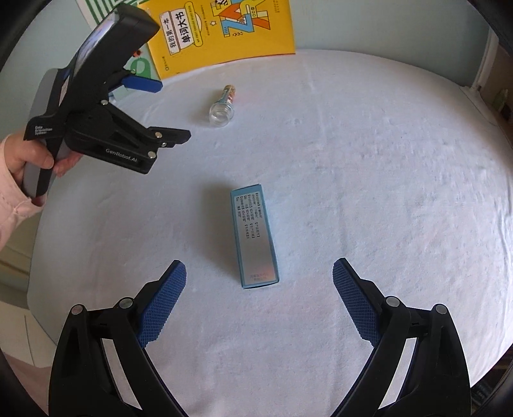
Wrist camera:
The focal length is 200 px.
Question: How much is the distance from the bottle at (223,107) to the light blue carton at (255,236)? Report lengths in cm. Answer in a sentence.
Answer: Going straight from the bottle to the light blue carton covers 17 centimeters.

Question: Is the light blue carton's width under 4 centimeters? Reply YES or NO.
Answer: YES

